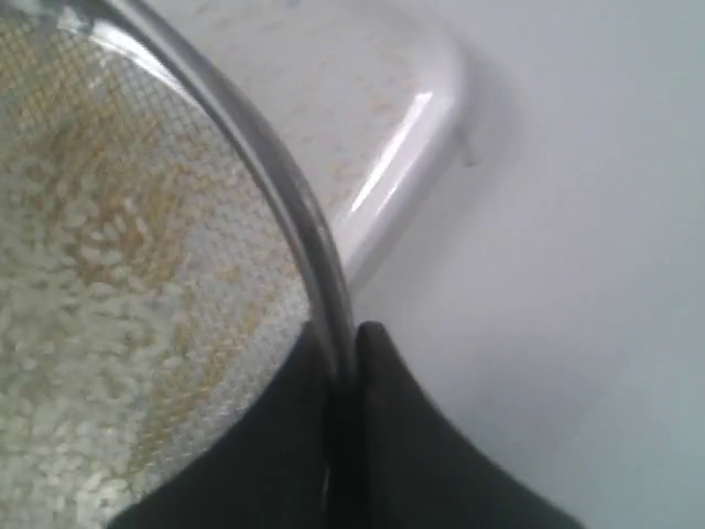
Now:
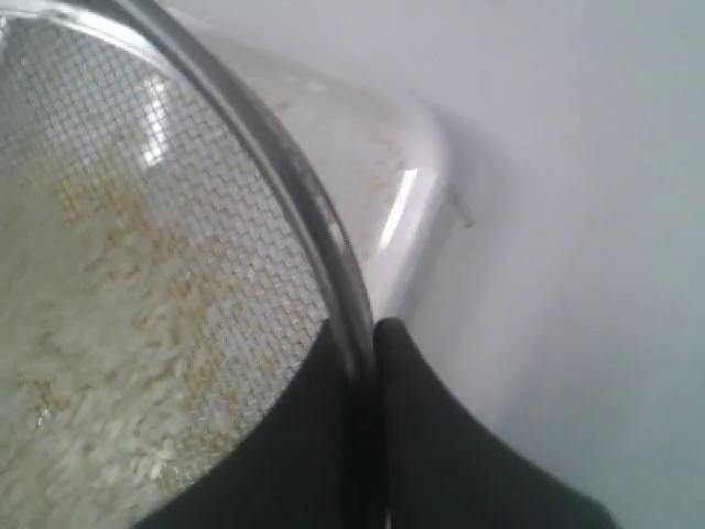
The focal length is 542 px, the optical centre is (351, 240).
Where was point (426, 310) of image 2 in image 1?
[411, 244]
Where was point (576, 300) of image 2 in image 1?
[560, 255]
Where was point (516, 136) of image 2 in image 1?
[532, 78]
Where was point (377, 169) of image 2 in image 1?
[384, 89]
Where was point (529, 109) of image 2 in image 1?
[551, 52]
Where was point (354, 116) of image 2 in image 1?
[368, 27]
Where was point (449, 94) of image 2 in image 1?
[473, 20]
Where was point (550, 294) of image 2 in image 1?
[536, 246]
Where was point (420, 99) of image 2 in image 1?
[441, 21]
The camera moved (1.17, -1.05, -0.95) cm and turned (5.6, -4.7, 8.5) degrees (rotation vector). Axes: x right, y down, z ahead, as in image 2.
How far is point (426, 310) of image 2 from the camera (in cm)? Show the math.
Match in image 1: (411, 244)
Lens distortion: small
With the camera's turn undone = (411, 244) rotated by (-5.6, 4.7, -8.5) degrees = (461, 285)
Parallax in x = 461 - 426 = 35 px
Pixels from centre = 461 - 351 = 110 px
Depth = (focal length * move right - pixels from centre * move ahead) / parallax = (542 * 1.17 - 110 * (-0.95)) / 35 = (634.14 - (-104.5)) / 35 = 738.64 / 35 = 21.1 cm
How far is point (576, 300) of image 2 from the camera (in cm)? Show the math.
Match in image 1: (560, 255)
Lens distortion: small
With the camera's turn undone = (560, 255) rotated by (-5.6, 4.7, -8.5) degrees = (618, 274)
Parallax in x = 618 - 576 = 42 px
Pixels from centre = 618 - 351 = 267 px
Depth = (focal length * move right - pixels from centre * move ahead) / parallax = (542 * 1.17 - 267 * (-0.95)) / 42 = (634.14 - (-253.65)) / 42 = 887.79 / 42 = 21.1 cm
